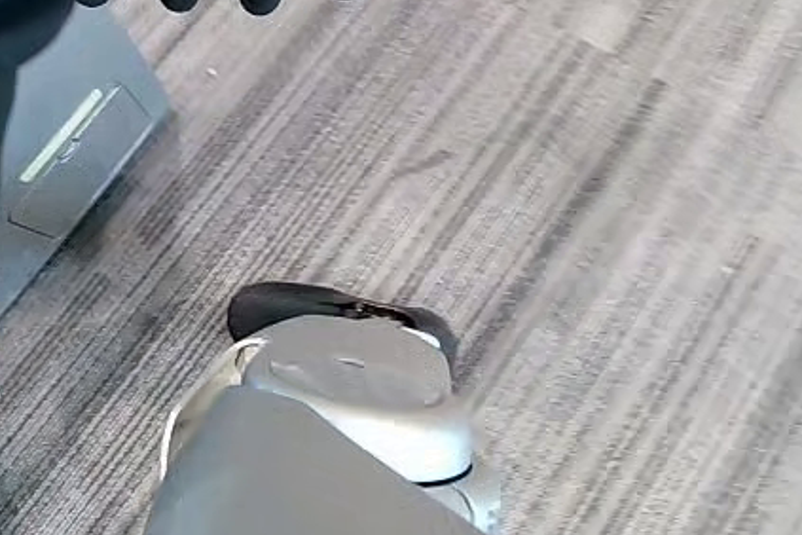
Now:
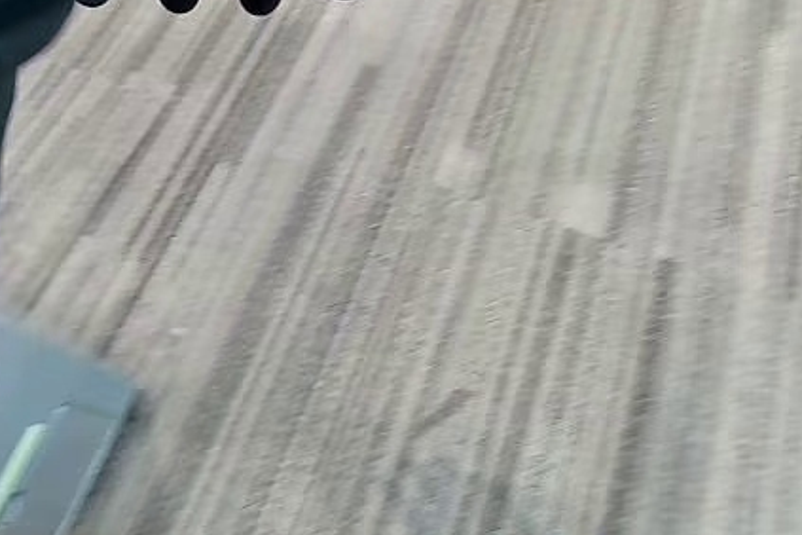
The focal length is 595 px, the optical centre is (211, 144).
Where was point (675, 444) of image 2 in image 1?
[610, 217]
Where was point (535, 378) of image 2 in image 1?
[511, 152]
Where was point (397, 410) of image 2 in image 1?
[387, 157]
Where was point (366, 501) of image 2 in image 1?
[344, 215]
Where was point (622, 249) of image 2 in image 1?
[624, 65]
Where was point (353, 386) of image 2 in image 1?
[355, 134]
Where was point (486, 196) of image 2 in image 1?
[519, 2]
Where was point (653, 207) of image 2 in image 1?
[665, 35]
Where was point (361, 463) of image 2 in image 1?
[347, 190]
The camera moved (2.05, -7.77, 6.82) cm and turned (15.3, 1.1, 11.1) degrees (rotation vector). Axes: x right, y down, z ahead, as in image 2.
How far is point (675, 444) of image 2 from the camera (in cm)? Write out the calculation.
In image 1: (610, 217)
Lens distortion: small
Corrected for the turn = (610, 217) rotated by (-15.3, -1.1, -11.1) degrees = (637, 301)
Shift in y = 301 - 444 = -143 px
Pixels from centre = 301 - 144 = 157 px
Depth = (focal length * move down - pixels from centre * move ahead) / shift = (595 * (-7.77) - 157 * 6.82) / (-143) = (-4623.15 - 1070.74) / (-143) = -5693.89 / (-143) = 39.8 cm
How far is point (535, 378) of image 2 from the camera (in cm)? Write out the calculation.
In image 1: (511, 152)
Lens distortion: small
Corrected for the turn = (511, 152) rotated by (-15.3, -1.1, -11.1) degrees = (516, 254)
Shift in y = 254 - 378 = -124 px
Pixels from centre = 254 - 144 = 110 px
Depth = (focal length * move down - pixels from centre * move ahead) / shift = (595 * (-7.77) - 110 * 6.82) / (-124) = (-4623.15 - 750.2) / (-124) = -5373.35 / (-124) = 43.3 cm
